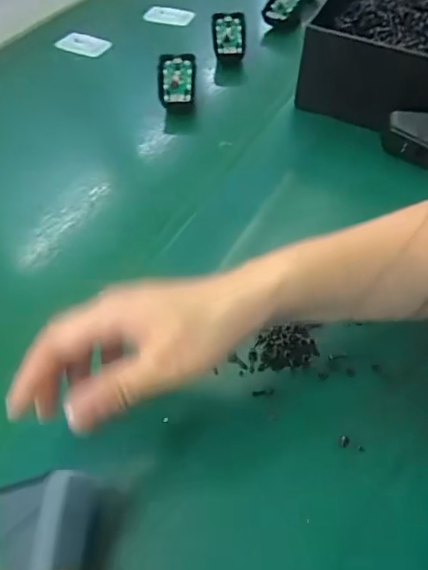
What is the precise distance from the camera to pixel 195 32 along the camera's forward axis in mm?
723

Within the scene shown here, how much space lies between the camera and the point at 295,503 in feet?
0.981

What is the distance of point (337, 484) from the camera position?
304 mm

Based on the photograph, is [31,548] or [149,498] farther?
[149,498]

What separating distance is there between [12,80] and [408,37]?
0.469 meters

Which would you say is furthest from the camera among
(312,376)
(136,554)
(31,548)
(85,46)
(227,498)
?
(85,46)

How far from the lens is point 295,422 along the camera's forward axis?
0.324 metres

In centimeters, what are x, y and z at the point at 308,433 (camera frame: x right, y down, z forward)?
(6.9, 10.8, 32.1)

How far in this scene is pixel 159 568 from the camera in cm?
26.5

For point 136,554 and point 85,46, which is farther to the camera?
point 85,46

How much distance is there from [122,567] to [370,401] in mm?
196

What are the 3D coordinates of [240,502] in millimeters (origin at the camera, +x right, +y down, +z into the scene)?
(19, 147, 300)

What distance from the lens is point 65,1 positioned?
2.765 feet

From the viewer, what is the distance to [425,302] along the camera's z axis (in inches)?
11.49

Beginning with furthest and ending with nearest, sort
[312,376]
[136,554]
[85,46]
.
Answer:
[85,46] → [312,376] → [136,554]

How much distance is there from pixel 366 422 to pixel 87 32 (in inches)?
25.03

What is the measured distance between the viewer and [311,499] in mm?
300

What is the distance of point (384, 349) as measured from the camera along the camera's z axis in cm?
33.3

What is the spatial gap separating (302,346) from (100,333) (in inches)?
6.25

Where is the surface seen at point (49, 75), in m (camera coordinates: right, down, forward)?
(-0.212, -0.268, 0.635)

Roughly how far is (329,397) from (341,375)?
0.019m

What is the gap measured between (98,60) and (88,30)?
63mm
